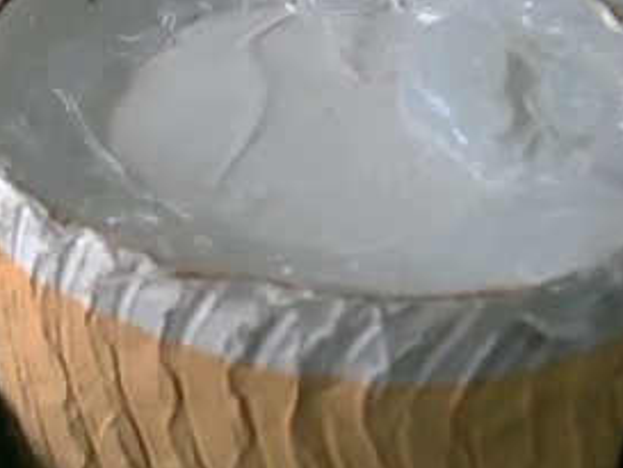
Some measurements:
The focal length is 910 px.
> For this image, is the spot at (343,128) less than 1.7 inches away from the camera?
no
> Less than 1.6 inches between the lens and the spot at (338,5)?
no
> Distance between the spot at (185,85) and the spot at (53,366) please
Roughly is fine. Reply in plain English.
Measured point to point, the spot at (185,85) and the spot at (53,366) are 1 inch apart.
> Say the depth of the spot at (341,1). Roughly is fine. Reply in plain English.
Along the camera's viewing axis, the spot at (341,1) is 3 inches out.
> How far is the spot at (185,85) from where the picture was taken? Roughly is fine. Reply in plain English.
The depth of the spot at (185,85) is 3 inches.
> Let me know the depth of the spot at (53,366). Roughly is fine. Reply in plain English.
The camera's distance to the spot at (53,366) comes out to 2 inches.
